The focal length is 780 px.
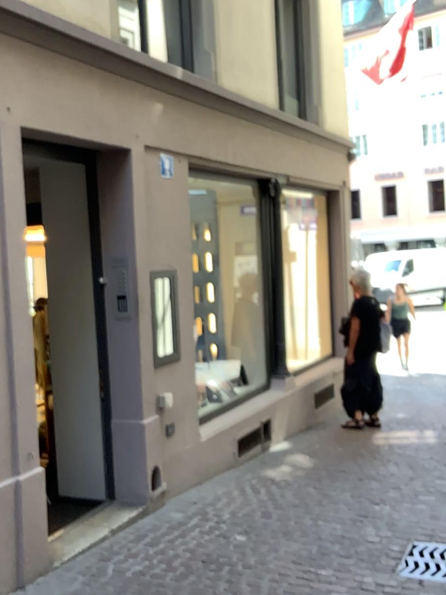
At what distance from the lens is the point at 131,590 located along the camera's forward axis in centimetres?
378

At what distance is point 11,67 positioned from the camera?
3.86m

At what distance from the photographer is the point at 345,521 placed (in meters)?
4.94

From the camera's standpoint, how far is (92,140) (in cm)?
456

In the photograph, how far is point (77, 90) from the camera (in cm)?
440

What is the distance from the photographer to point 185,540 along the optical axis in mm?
4566

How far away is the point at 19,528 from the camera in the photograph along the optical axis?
3.85 m

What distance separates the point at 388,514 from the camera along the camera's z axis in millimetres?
5103

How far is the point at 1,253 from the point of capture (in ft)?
12.2
